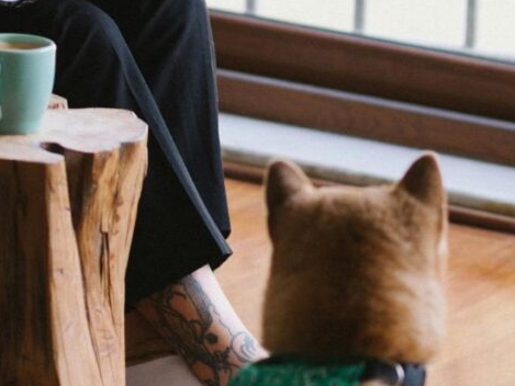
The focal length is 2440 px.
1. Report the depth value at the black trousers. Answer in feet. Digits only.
8.4
